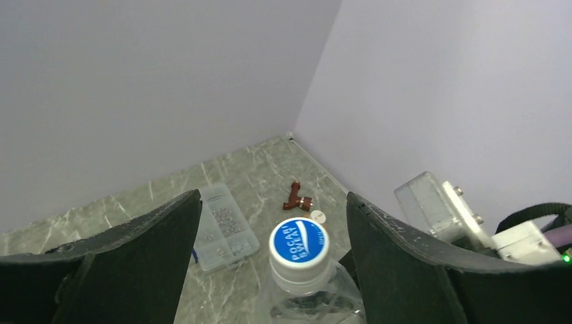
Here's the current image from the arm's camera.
> Say whether the white cap at [299, 243] is left of the gripper.
no
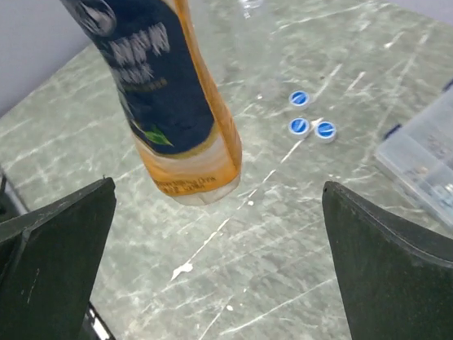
> Say whether the white cap at [299, 125] is left of the gripper.
no
